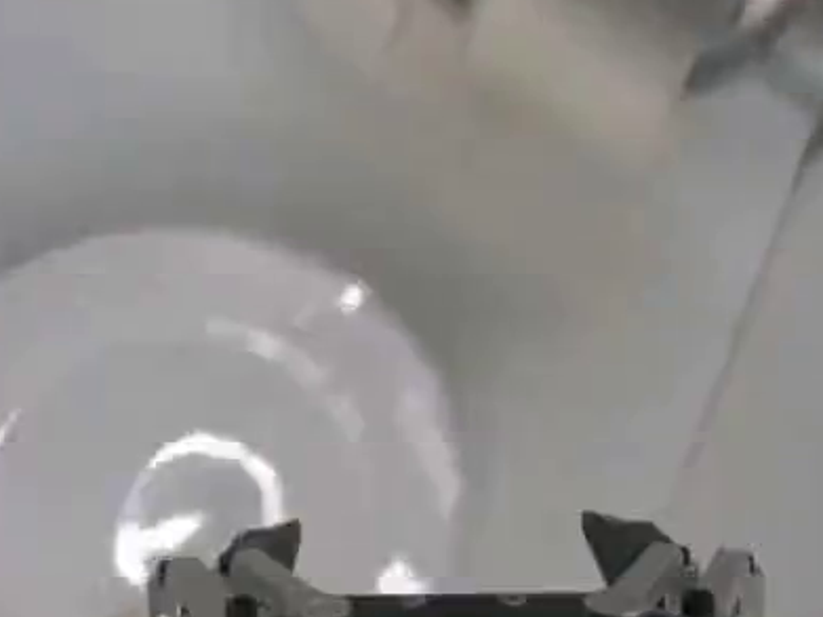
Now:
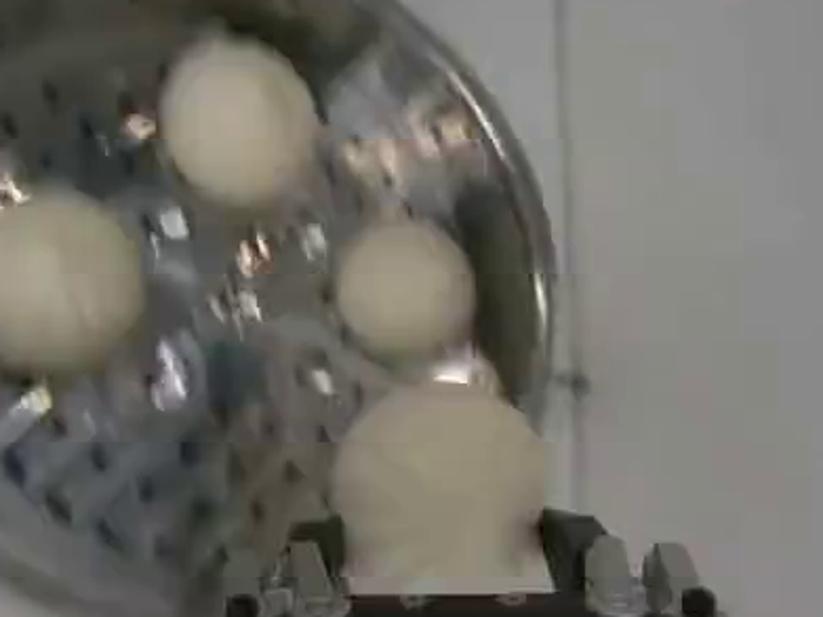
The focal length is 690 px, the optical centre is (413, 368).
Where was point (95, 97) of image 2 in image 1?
out of view
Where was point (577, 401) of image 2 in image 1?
[808, 160]
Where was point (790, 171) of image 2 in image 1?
out of view
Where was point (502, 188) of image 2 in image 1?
out of view
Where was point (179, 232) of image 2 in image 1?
out of view
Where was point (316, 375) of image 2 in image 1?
out of view
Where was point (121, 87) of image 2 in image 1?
out of view
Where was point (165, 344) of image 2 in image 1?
out of view
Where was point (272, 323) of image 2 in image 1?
out of view
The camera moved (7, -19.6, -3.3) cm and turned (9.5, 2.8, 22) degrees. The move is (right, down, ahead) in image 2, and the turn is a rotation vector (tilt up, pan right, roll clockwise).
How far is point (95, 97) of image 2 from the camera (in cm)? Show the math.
In image 1: out of view, so can't triangulate
Depth ~ 32.9 cm
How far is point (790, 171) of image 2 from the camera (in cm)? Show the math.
In image 1: out of view, so can't triangulate
Depth ~ 42.6 cm
